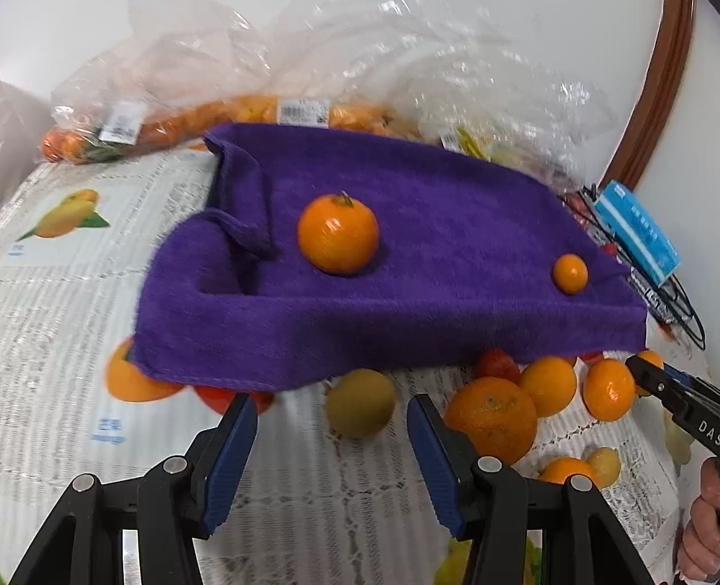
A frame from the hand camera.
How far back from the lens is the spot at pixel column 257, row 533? 3.6 inches
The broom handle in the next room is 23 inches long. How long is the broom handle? The broom handle is 23 inches long.
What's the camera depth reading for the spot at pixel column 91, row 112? 7.5 inches
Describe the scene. A purple towel is spread out on a surface covered with printed paper, with two orange fruits on it and more round fruits in front and to the right. Clear plastic bags with orange contents sit behind it, and a small blue box and dark cables are at the right. Black and blue gripper fingers reach in from the bottom, and another black tool and part of a hand show at the right edge.
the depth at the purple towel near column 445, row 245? 9.2 inches
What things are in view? There is a towel, several orange and other round fruits, clear plastic bags, printed paper, a small blue box, some dark cables, gripper fingers and part of a hand.
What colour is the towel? Purple.
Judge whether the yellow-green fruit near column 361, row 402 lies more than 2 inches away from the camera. Yes
